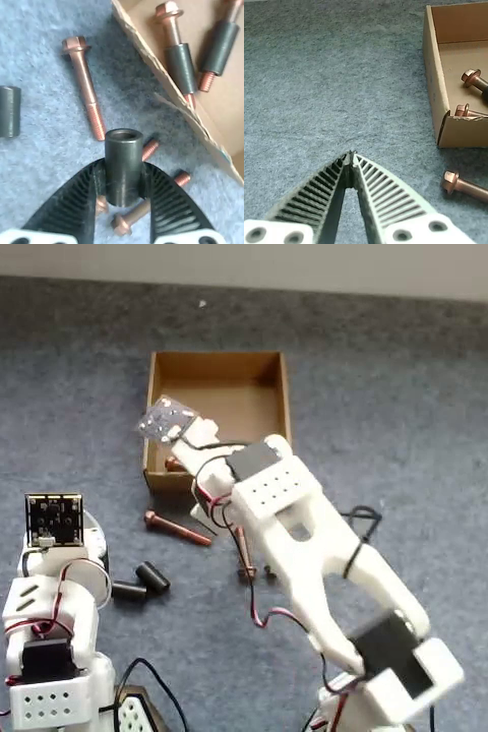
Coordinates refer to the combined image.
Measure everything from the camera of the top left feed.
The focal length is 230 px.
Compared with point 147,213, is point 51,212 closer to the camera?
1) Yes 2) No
1)
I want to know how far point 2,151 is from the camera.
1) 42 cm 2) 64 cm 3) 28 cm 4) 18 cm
4)
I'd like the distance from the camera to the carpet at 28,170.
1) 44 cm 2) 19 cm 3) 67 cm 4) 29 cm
2)
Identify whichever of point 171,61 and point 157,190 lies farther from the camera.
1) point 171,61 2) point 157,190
1)
